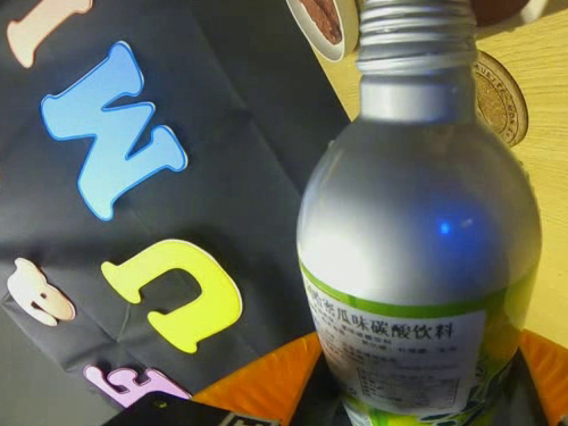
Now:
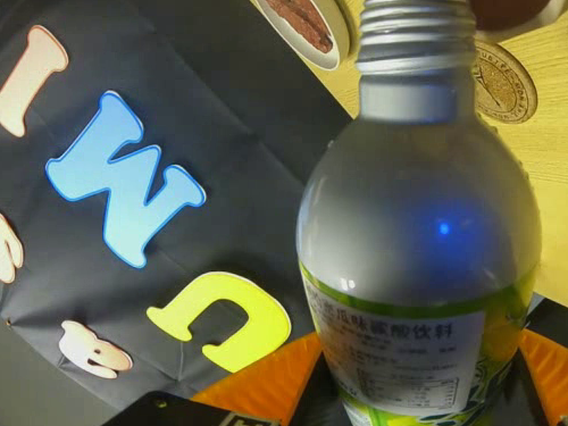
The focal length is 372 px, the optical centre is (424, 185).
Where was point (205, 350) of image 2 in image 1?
[150, 316]
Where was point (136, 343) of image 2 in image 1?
[84, 296]
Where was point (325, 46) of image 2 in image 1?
[334, 37]
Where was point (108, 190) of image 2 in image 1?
[94, 137]
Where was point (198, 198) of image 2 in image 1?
[179, 163]
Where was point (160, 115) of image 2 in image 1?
[163, 74]
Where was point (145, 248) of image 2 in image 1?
[116, 202]
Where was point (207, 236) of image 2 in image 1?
[179, 203]
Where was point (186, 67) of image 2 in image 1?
[200, 33]
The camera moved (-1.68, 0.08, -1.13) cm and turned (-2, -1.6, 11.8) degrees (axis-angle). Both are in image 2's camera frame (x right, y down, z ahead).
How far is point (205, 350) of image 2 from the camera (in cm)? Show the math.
Match in image 1: (150, 316)
Lens distortion: too large to triangulate
Depth by eye ≈ 67.1 cm
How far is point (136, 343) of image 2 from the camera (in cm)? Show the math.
Match in image 1: (84, 296)
Lens distortion: too large to triangulate
Depth by eye ≈ 60.4 cm
